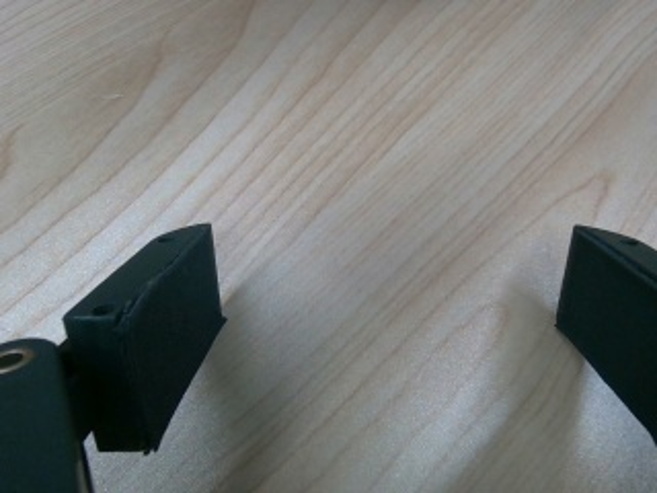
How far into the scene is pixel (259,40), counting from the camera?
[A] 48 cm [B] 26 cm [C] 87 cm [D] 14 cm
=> [D]
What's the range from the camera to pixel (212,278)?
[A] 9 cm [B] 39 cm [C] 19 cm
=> [A]
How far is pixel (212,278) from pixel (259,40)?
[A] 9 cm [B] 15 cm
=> [A]
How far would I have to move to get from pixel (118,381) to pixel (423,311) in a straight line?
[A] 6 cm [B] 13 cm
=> [A]
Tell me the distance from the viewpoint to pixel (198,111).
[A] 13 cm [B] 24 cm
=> [A]
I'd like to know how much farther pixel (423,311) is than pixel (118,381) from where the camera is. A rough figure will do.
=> 4 cm
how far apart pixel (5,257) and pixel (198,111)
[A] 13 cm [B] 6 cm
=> [B]
